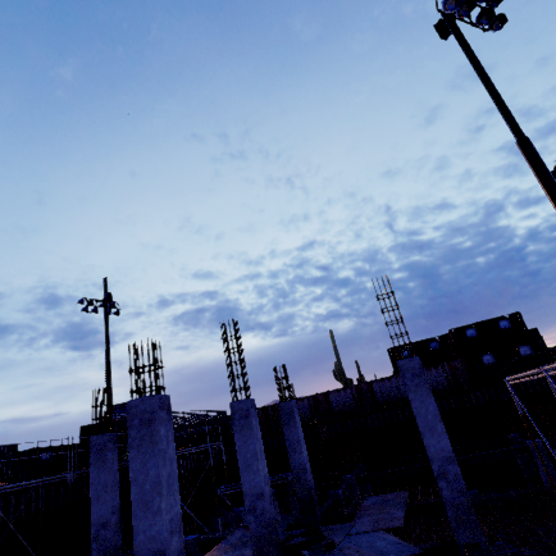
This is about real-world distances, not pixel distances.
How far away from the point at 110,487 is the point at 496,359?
31.9 m

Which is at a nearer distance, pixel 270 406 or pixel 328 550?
pixel 328 550

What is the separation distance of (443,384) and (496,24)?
2904 centimetres

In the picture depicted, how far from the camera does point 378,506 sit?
1583 cm

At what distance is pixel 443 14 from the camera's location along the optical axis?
44.5 feet

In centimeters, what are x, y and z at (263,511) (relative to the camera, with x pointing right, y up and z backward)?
(-43, -614, -1156)

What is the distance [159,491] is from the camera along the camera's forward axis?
7.37 metres

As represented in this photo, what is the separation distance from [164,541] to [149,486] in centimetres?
86

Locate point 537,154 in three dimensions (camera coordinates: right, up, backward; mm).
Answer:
(7157, 3465, -11402)

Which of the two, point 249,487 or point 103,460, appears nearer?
point 249,487

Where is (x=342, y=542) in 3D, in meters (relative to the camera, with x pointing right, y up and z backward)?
(1.76, -7.29, -12.31)

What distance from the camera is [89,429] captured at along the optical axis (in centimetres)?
2795

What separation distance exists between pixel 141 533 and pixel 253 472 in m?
5.01

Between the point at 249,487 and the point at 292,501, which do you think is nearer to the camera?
the point at 249,487

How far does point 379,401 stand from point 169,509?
32011 millimetres

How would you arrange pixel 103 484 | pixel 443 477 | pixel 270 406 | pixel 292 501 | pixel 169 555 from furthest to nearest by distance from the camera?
1. pixel 270 406
2. pixel 292 501
3. pixel 103 484
4. pixel 443 477
5. pixel 169 555

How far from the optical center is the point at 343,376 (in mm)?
49415

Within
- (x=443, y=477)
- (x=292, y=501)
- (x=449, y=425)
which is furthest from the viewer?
(x=449, y=425)

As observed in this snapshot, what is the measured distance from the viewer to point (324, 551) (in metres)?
11.8

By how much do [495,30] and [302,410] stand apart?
3272cm

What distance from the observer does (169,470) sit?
776cm

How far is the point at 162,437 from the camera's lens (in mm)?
7793

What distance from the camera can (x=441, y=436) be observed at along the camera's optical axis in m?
10.8
